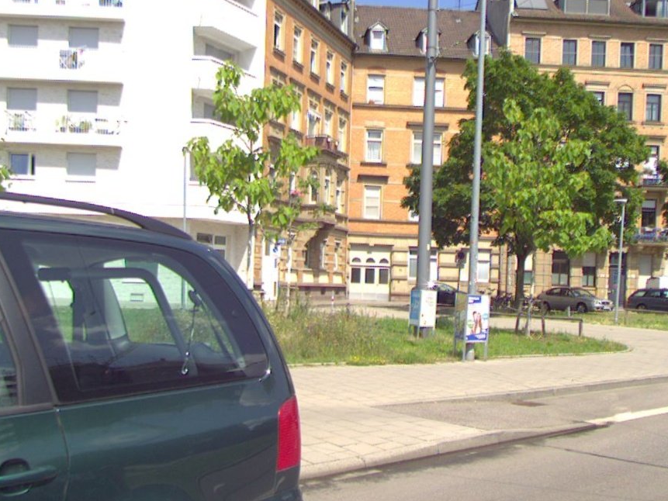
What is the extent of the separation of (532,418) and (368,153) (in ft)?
142

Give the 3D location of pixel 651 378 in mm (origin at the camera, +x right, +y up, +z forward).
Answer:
(5659, -2228, 13943)

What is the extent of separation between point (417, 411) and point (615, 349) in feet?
36.7

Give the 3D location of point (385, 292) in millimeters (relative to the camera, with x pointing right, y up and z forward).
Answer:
(3408, -2733, 51437)

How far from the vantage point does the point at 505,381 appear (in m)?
12.1

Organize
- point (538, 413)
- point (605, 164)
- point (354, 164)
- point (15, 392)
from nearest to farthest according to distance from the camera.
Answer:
point (15, 392), point (538, 413), point (605, 164), point (354, 164)

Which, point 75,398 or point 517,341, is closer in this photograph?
point 75,398

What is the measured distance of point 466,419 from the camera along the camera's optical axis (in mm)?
8628

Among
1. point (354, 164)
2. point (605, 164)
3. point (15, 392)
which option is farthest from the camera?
point (354, 164)

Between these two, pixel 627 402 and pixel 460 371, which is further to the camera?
pixel 460 371

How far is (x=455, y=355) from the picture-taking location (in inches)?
588

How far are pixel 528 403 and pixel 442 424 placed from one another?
2998 millimetres

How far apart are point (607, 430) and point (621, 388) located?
4418 millimetres

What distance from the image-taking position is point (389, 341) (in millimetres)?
17075

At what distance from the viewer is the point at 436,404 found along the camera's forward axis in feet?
32.4

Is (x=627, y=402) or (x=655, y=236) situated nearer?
(x=627, y=402)

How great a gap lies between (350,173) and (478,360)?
3702 cm

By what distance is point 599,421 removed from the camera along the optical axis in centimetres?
951

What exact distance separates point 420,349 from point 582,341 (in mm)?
6952

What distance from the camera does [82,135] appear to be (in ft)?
113

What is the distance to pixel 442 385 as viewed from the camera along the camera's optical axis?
11318 mm

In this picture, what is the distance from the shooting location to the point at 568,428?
8883 mm

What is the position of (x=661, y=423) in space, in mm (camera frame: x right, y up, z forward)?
(3959, -2025, 9429)
